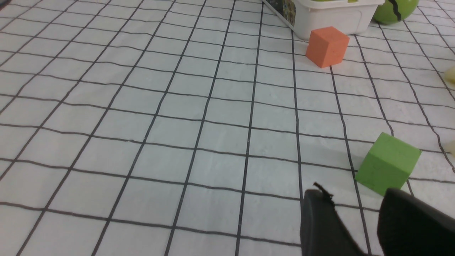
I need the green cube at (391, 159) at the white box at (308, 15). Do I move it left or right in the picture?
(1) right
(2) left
2

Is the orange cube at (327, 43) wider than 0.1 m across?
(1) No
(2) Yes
1

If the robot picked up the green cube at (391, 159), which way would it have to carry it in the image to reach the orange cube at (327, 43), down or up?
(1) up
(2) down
1

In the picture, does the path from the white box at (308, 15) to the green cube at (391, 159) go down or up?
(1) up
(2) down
2

